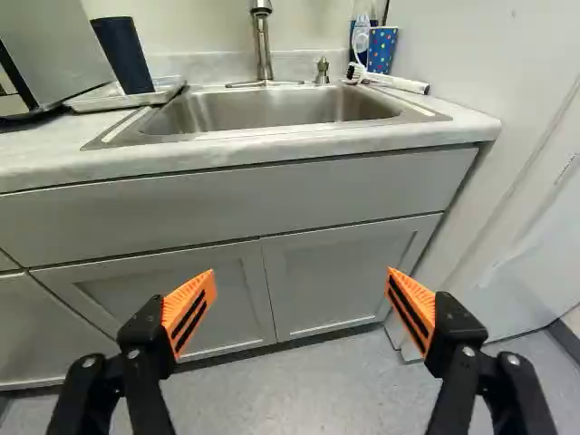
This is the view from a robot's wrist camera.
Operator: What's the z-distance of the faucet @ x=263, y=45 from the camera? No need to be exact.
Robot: I'd estimate 0.63 meters.
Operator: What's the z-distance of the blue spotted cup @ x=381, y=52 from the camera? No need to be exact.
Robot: I'd estimate 0.67 meters.
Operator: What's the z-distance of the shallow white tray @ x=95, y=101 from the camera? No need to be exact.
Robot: I'd estimate 0.48 meters.
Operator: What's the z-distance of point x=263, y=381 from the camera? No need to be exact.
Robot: I'd estimate 0.80 meters.
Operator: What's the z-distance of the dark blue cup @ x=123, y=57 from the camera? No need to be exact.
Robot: I'd estimate 0.49 meters.
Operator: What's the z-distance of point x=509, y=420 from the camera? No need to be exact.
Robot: I'd estimate 0.08 meters.
